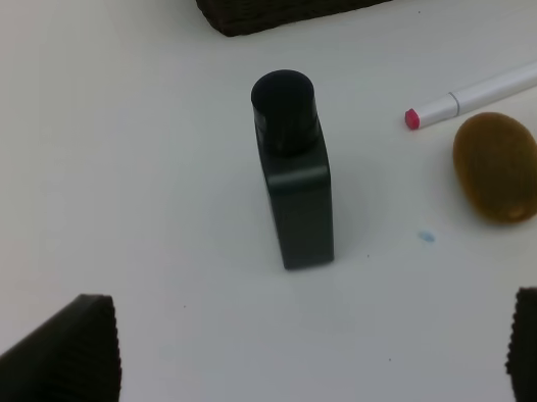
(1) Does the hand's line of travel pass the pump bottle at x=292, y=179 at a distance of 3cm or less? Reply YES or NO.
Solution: NO
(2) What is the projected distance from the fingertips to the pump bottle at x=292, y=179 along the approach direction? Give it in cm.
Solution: The pump bottle at x=292, y=179 is 18.9cm ahead.
